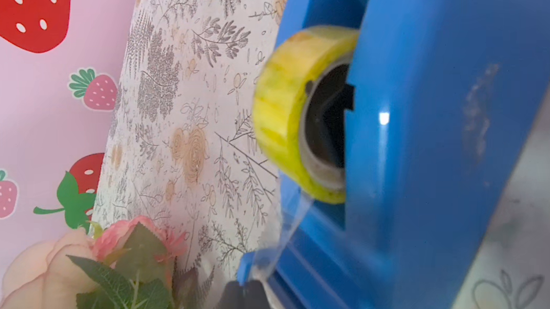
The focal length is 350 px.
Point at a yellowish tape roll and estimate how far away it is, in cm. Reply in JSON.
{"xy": [319, 47], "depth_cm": 8.6}
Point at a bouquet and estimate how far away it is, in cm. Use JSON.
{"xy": [99, 307], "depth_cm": 21.2}
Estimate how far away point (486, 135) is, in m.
0.086
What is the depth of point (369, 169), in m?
0.083
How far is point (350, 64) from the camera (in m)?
0.085
